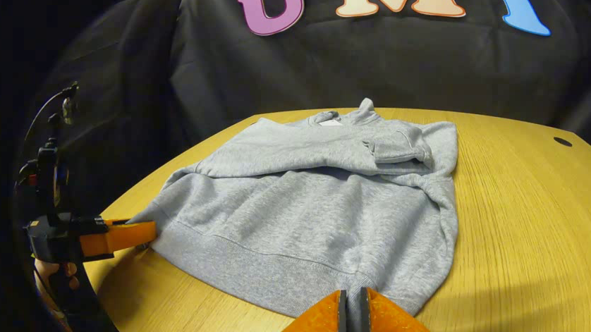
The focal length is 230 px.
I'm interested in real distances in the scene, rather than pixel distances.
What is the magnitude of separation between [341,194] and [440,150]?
0.178m

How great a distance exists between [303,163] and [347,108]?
0.443 meters

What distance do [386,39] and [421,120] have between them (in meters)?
0.299

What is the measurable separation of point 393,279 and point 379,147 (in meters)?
0.183

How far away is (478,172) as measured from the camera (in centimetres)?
23.5

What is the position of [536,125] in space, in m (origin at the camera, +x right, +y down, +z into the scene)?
(0.648, -0.175, 0.355)

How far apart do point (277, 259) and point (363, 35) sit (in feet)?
2.207

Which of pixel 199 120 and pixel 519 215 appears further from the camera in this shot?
pixel 199 120

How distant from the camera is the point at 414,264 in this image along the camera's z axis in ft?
0.465

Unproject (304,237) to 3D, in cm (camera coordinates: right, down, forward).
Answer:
(0.6, 7.2, 19.5)

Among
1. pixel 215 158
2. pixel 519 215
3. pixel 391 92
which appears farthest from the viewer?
pixel 391 92

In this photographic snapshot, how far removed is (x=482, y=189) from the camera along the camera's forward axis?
0.201 metres

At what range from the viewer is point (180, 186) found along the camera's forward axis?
1.063ft

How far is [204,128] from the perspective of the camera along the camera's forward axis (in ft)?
3.302

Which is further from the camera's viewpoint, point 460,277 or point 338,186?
point 338,186

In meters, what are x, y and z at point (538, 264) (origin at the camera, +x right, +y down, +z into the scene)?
(0.199, 0.088, 0.087)

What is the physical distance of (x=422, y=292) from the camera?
0.116 m

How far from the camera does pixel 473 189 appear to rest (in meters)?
0.205

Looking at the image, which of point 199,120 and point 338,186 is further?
point 199,120

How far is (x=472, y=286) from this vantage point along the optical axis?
0.348 ft

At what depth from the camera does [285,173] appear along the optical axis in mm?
303

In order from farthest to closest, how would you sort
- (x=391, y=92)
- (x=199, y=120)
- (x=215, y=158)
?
(x=199, y=120)
(x=391, y=92)
(x=215, y=158)

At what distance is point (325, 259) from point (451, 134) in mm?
327
